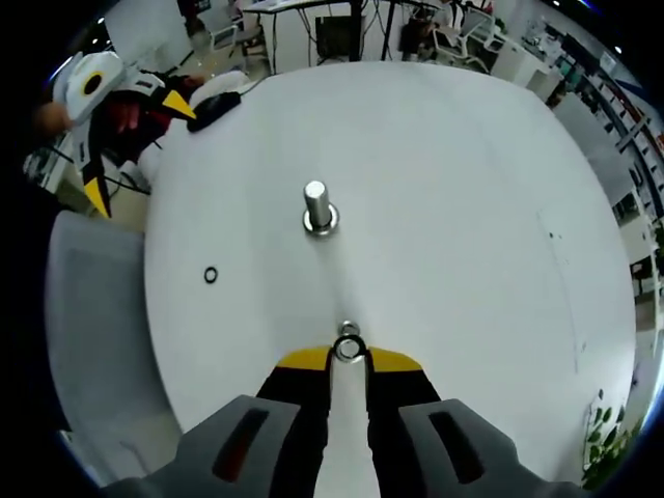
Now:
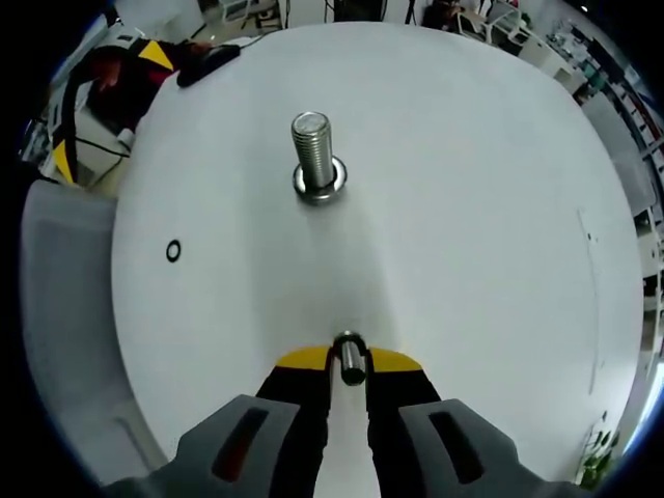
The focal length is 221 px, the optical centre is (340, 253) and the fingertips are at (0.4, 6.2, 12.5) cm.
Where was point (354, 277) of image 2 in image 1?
[350, 290]
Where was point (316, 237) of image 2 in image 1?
[321, 262]
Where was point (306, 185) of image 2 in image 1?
[312, 225]
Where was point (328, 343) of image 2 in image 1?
[328, 344]
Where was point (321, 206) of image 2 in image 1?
[323, 240]
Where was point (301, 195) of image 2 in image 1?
[308, 232]
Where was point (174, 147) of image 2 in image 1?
[195, 190]
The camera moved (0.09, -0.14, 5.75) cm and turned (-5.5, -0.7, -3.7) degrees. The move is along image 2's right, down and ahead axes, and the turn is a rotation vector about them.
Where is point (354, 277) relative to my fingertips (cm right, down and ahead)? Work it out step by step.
Match in image 1: (350, 290)
Lens distortion: small
Corrected for the turn = (350, 290) rotated by (5.5, 0.7, 3.7) degrees = (351, 269)
Shift in y = 269 − 277 = -8 px, too small to triangulate
Depth ≈ 14.2 cm
Right of the camera = (x − centre x) × depth ÷ focal length = (354 − 340) × 14.2 ÷ 221 = 0.9 cm
Down from the camera = (y − centre y) × depth ÷ focal length = (277 − 253) × 14.2 ÷ 221 = 1.5 cm
From the fingertips = (right, down, depth) − fingertips = (0.9, 1.5, 14.2) − (0.4, 6.2, 12.5) = (0.5, -4.7, 1.7) cm
Between the fingers? no
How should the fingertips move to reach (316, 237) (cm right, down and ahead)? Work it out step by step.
Match in image 1: (321, 262)
Lens distortion: small
Corrected for the turn = (321, 262) rotated by (5.5, 0.7, 3.7) degrees = (324, 240)
Shift in x = 324 − 316 = 8 px, too small to triangulate
Depth ≈ 14.7 cm
Right of the camera = (x − centre x) × depth ÷ focal length = (316 − 340) × 14.7 ÷ 221 = -1.6 cm
Down from the camera = (y − centre y) × depth ÷ focal length = (237 − 253) × 14.7 ÷ 221 = -1.1 cm
From the fingertips = (right, down, depth) − fingertips = (-1.6, -1.1, 14.7) − (0.4, 6.2, 12.5) = (-2.0, -7.3, 2.2) cm
Between the fingers? no
